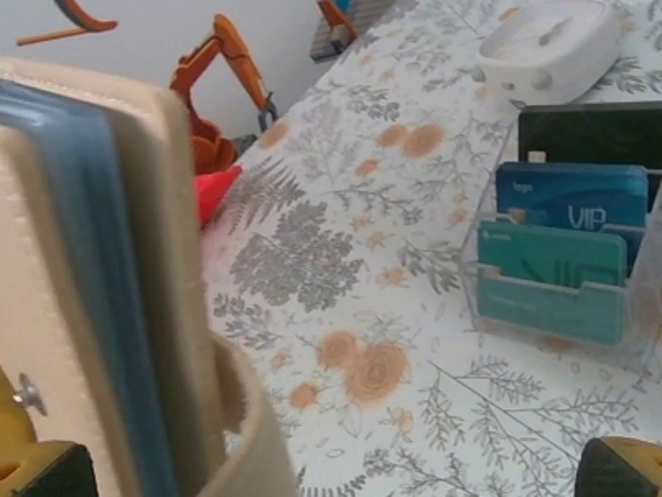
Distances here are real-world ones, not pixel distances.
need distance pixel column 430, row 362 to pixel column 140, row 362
32.6 cm.
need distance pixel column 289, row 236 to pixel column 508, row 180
24.2 cm.
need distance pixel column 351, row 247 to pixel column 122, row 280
43.0 cm.
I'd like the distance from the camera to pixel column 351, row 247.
51.9 cm.
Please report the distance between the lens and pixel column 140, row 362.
9.7 cm.
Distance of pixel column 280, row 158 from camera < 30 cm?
No.
